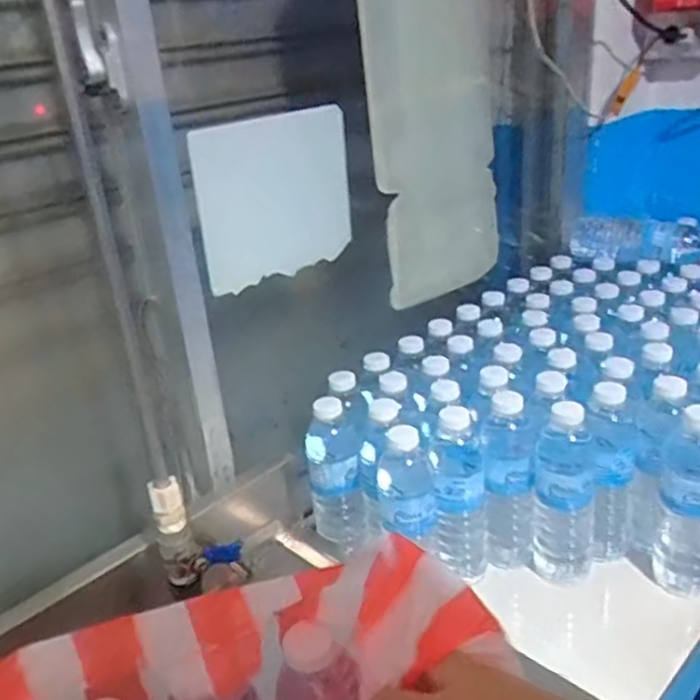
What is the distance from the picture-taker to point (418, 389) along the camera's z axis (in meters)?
0.88

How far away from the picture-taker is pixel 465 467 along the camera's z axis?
769 mm

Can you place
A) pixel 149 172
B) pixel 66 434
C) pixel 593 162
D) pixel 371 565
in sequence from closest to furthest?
pixel 371 565 → pixel 149 172 → pixel 66 434 → pixel 593 162

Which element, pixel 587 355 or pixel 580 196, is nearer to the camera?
pixel 587 355

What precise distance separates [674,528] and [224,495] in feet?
1.52

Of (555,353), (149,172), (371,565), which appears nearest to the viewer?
(371,565)

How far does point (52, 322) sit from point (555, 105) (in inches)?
31.06

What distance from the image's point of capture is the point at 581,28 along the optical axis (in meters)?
1.08

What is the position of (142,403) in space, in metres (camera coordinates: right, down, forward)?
(-0.214, 0.055, 0.716)

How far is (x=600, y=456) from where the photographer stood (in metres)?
0.75

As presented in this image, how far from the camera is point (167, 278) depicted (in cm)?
68.1

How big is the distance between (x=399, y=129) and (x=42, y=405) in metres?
0.54

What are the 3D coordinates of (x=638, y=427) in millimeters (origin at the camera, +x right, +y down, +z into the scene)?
(309, 83, 762)

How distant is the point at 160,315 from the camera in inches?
27.42

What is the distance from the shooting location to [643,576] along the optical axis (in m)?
0.77

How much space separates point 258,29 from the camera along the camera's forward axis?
1107 millimetres

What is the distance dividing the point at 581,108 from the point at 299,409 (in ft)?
2.02

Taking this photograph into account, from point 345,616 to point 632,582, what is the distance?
0.47 metres

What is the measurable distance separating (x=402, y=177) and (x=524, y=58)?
11.62 inches

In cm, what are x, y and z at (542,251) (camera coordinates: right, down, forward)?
(33.1, -17.0, 122.4)

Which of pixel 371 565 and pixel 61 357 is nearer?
pixel 371 565

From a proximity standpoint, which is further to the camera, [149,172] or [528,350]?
[528,350]

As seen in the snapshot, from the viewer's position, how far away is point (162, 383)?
2.342 ft
